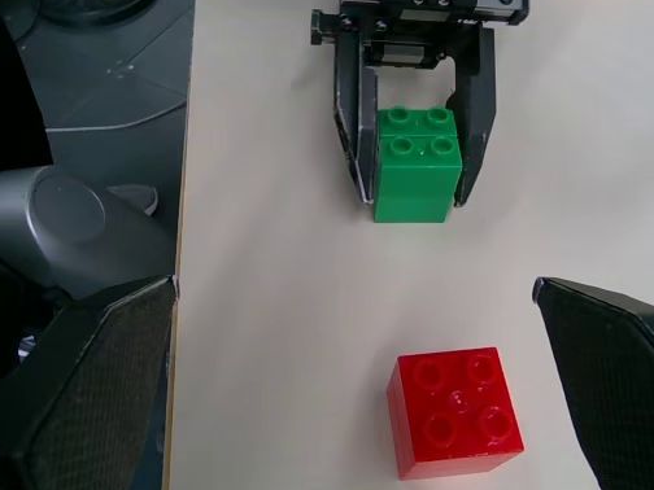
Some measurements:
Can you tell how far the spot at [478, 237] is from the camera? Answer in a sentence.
The spot at [478, 237] is at a depth of 219 mm.
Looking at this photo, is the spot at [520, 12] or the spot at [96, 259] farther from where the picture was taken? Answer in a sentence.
Of the two, the spot at [520, 12] and the spot at [96, 259], the farther is the spot at [96, 259].
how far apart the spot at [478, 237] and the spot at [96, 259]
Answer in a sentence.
In the real scene, the spot at [478, 237] and the spot at [96, 259] are separated by 270 mm, point to point.
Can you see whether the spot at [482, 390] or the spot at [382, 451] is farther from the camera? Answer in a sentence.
Given the spot at [482, 390] and the spot at [382, 451], the farther one from the lens is the spot at [382, 451].
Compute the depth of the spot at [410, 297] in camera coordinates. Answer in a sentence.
The spot at [410, 297] sits 204 mm from the camera.
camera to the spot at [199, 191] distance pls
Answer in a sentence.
The depth at the spot at [199, 191] is 230 mm.
